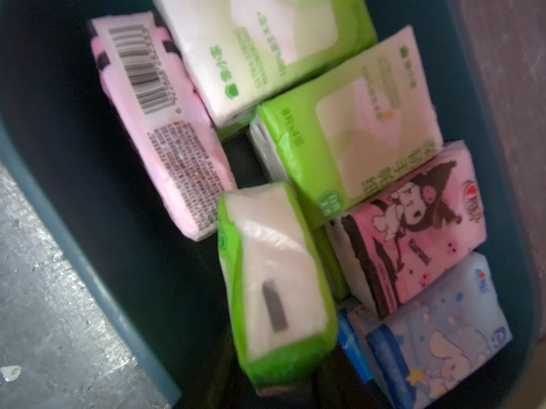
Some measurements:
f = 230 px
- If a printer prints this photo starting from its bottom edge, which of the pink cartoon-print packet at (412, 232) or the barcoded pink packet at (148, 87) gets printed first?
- The pink cartoon-print packet.
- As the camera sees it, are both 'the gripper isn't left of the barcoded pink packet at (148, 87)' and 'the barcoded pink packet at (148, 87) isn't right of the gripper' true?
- Yes.
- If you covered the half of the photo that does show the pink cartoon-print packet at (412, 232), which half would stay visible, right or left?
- Left.
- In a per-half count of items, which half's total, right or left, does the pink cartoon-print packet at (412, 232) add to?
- Right.
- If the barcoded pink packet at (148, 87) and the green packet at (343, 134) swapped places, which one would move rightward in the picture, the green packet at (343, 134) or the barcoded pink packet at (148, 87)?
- The barcoded pink packet.
